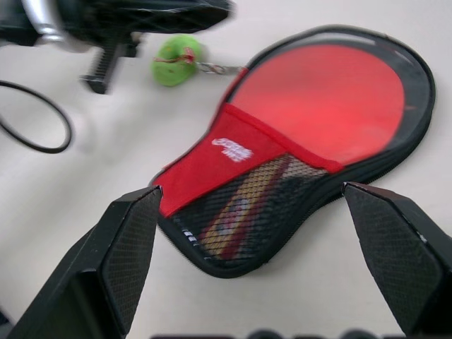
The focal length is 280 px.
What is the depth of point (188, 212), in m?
0.227
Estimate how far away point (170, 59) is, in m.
0.319
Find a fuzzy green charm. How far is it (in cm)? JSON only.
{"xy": [173, 65], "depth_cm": 31.3}
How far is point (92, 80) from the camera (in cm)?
19.8
